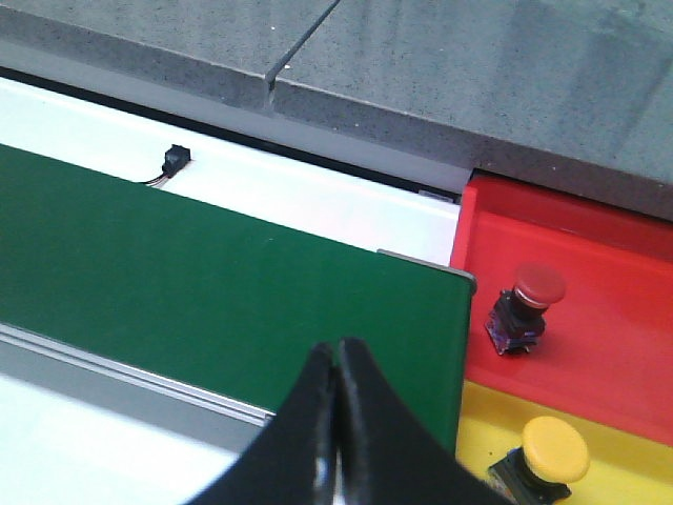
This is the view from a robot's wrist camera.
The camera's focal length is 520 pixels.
Distance from the claw tips to the red tray at (599, 367) is estimated at 0.389 m.
Compared with the jaws, the yellow tray at (632, 467) is off to the right.
Ignoring sideways offset, the yellow tray at (632, 467) is ahead of the fingertips along the approach axis by 0.192 m.
The sideways and vertical offset from the gripper's axis to the yellow cap is 0.122 m right and 0.145 m down.
